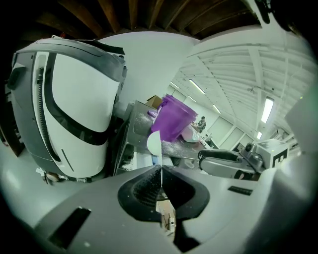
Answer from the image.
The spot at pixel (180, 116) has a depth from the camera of 26 cm.
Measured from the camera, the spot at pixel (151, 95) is 146 cm away.
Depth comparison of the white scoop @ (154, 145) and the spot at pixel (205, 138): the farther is the spot at pixel (205, 138).
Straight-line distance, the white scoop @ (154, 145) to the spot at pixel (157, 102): 112 cm.
